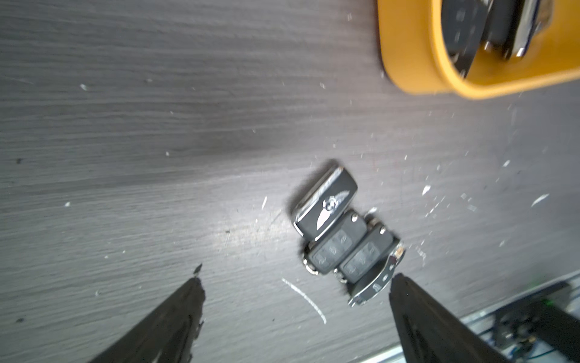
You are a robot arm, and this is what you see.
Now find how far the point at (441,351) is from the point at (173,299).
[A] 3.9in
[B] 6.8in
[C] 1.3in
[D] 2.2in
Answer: [A]
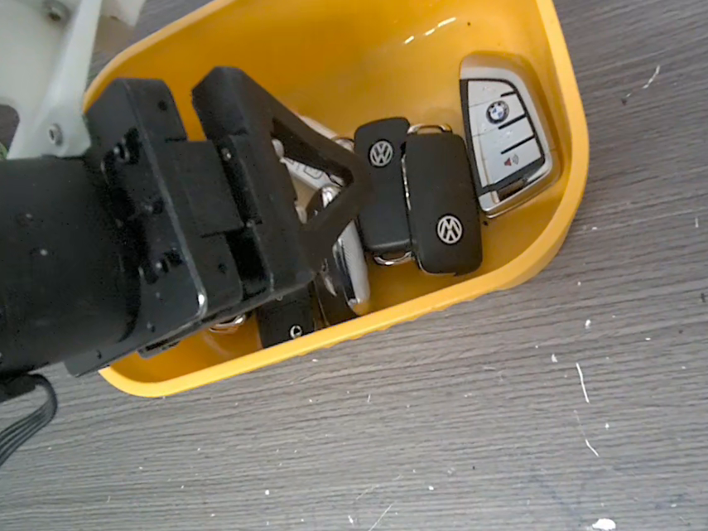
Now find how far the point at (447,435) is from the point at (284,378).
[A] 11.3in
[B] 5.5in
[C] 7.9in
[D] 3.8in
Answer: [D]
